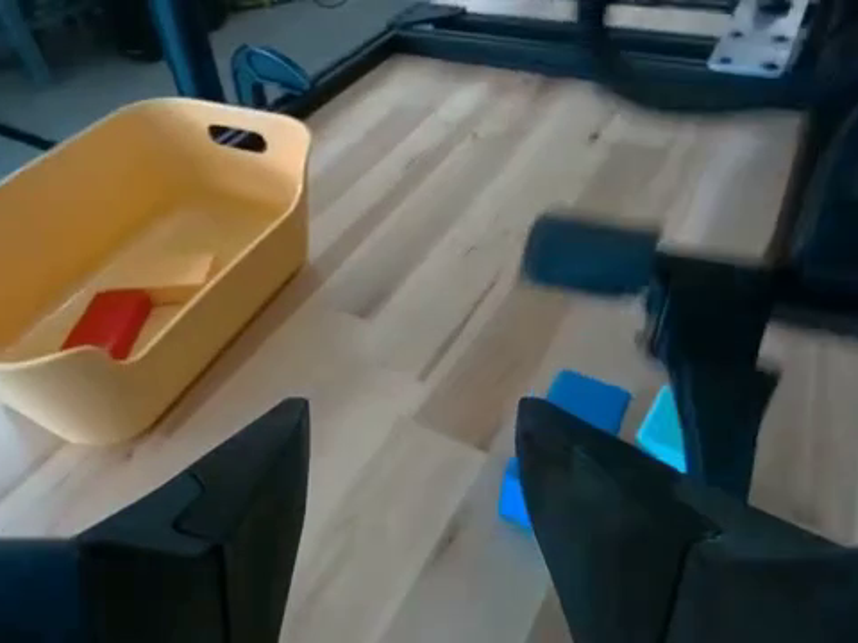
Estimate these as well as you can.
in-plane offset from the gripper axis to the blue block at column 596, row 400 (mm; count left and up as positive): (-81, -52)
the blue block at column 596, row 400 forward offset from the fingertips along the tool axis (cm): 11.1
